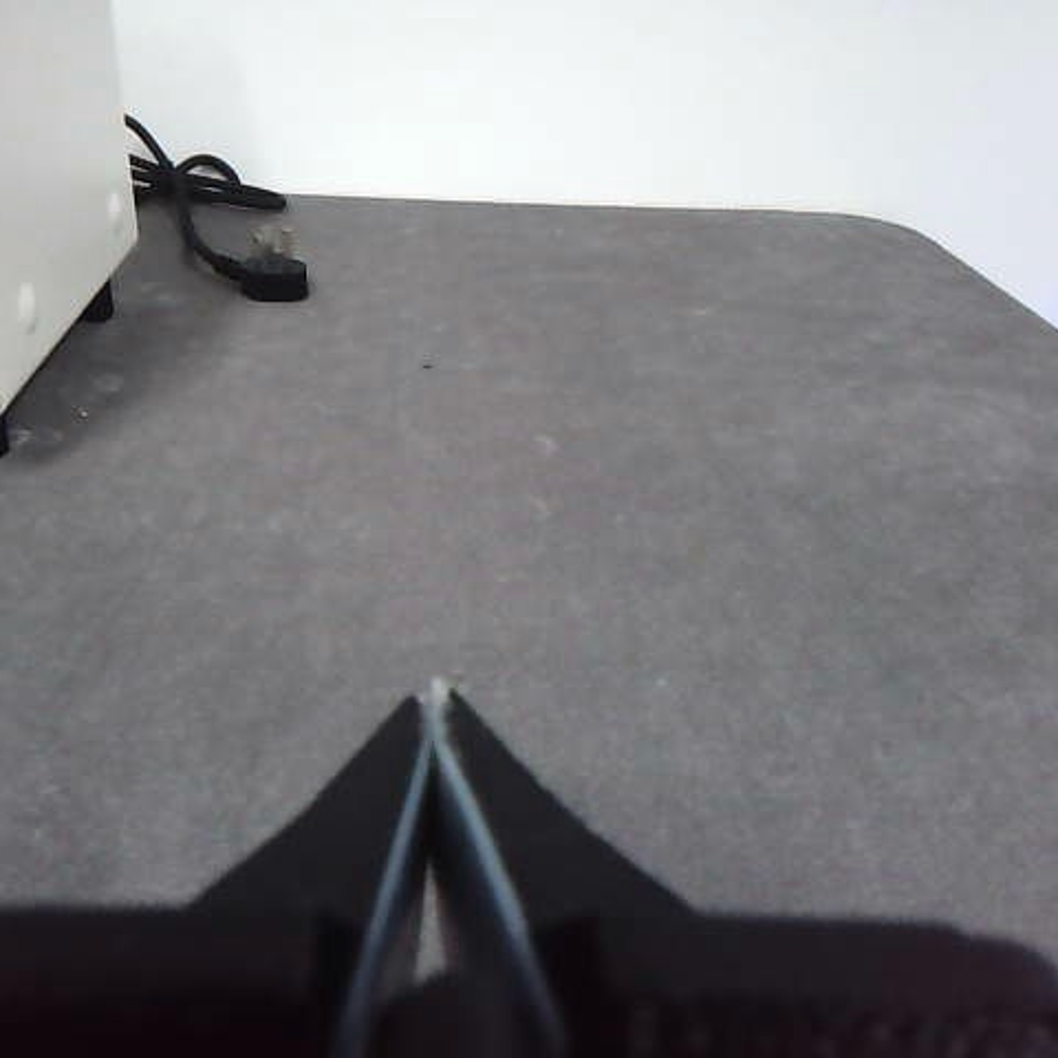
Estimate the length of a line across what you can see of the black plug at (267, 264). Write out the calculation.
True size ~ 3.4 cm
Edges: (243, 264), (305, 264)
Size in pixels = 305 - 243 = 62 px
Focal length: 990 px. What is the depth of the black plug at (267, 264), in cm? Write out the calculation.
Depth = focal length * true size / size in pixels = 990 * 3.4 / 62 = 54.3 cm
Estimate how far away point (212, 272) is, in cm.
57.8
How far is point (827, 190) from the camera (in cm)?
72.4
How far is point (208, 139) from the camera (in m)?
0.685
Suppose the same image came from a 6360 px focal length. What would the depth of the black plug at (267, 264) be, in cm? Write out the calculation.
Depth = focal length * true size / size in pixels = 6360 * 3.4 / 62 = 348.8 cm
